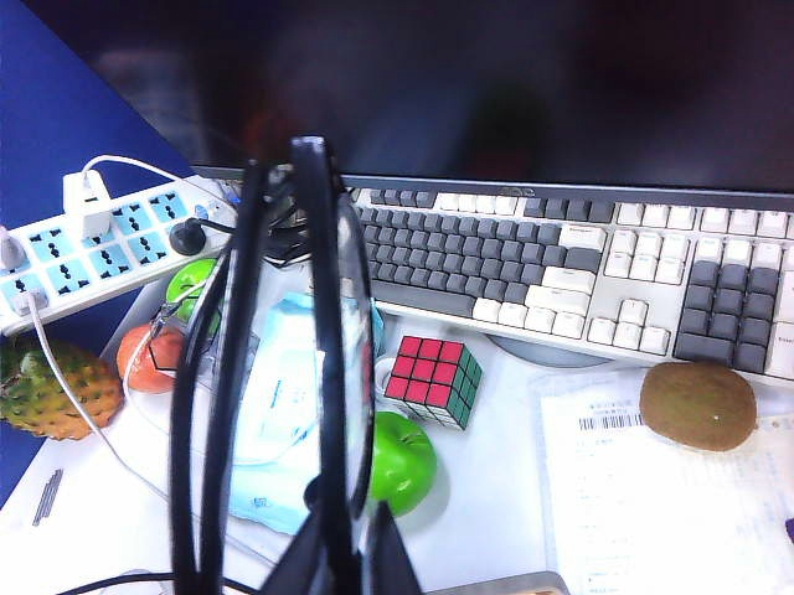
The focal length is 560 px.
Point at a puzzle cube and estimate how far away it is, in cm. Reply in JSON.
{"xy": [434, 382], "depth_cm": 45.6}
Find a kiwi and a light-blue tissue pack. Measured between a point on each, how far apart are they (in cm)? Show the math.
Kiwi: pixel (697, 407), depth ≈ 36.9 cm
Light-blue tissue pack: pixel (281, 409), depth ≈ 51.9 cm
Gap in the image plane ≈ 30.6 cm
Depth gap = 51.9 - 36.9 = 15.0 cm
Straight-line distance = √(gap in the image plane² + depth gap²) = √(30.6² + 15.0²) = 34.1 cm
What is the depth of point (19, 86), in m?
0.589
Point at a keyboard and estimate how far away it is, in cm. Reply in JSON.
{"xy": [558, 273], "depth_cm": 47.4}
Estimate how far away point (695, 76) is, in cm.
23.5
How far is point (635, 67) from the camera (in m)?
0.242
